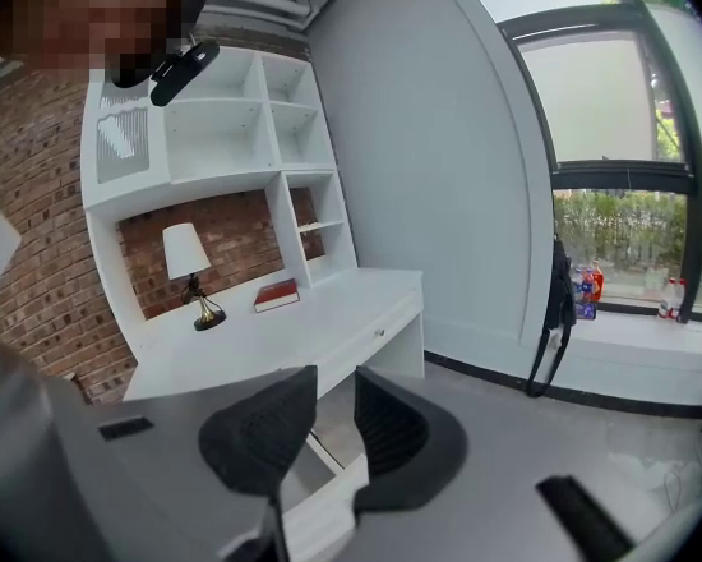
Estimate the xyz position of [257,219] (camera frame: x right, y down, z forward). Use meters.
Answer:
(-0.495, -0.329, 0.923)

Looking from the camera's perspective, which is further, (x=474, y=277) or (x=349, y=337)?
(x=474, y=277)

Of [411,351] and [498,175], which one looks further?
[411,351]

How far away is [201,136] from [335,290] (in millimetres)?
948

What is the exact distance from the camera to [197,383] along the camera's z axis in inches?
13.18

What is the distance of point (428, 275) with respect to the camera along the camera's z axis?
104.5cm

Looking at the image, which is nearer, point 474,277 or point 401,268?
point 474,277

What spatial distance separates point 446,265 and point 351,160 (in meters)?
0.85

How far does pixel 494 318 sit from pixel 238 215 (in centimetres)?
140.2

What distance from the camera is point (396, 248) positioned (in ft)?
3.69

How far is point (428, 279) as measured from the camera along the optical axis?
3.456ft

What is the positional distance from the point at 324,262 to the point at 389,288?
53.2cm

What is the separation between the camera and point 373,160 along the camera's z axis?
1.00m

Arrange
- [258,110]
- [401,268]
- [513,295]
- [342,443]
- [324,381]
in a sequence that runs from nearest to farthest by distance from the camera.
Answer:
[324,381] → [258,110] → [513,295] → [342,443] → [401,268]

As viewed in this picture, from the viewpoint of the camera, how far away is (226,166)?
0.71 m

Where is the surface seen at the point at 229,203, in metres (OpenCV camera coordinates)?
(-0.604, -0.385, 0.812)

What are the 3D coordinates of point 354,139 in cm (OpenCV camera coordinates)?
(3.1, -86.8, 102.6)

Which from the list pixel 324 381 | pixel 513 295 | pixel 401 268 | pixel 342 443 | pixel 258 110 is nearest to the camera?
pixel 324 381

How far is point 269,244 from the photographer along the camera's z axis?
3.247 ft

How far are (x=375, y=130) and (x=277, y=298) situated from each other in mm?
1024

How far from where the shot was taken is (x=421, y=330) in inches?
34.07

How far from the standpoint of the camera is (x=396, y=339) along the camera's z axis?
94.2 centimetres

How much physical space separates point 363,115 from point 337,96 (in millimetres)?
289
